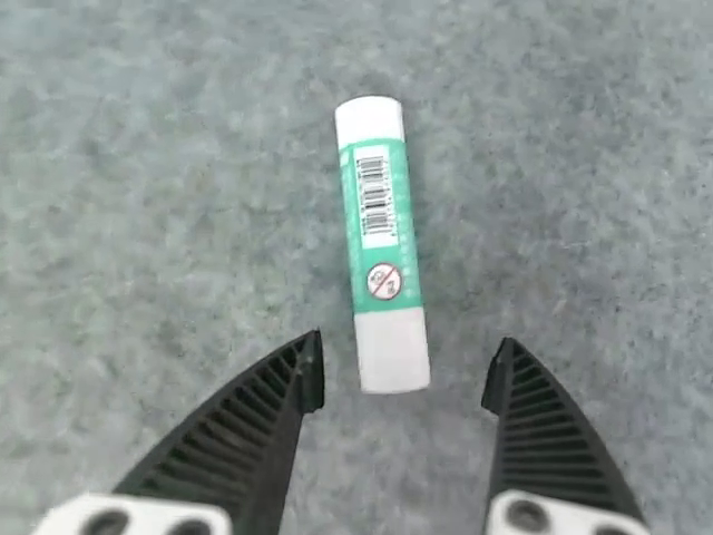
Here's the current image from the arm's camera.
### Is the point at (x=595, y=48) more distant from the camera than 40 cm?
No

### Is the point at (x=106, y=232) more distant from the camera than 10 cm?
Yes

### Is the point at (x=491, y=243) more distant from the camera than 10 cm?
Yes

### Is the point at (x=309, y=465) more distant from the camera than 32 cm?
No

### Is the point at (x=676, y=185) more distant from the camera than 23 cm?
No

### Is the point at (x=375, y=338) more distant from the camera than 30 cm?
No

